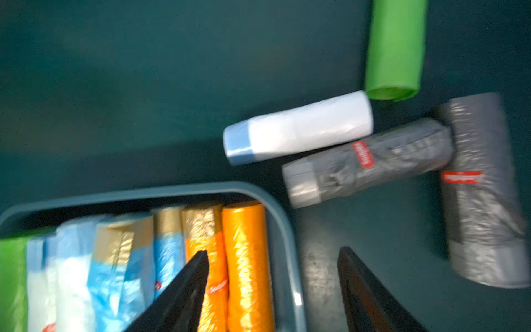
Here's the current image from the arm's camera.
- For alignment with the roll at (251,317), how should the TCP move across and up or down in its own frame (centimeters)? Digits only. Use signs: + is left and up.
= [1.8, -12.7]
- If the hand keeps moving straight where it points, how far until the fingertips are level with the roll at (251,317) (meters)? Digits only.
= 0.038
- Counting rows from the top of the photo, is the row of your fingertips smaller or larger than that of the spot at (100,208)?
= larger
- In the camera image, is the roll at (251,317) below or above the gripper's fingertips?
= below
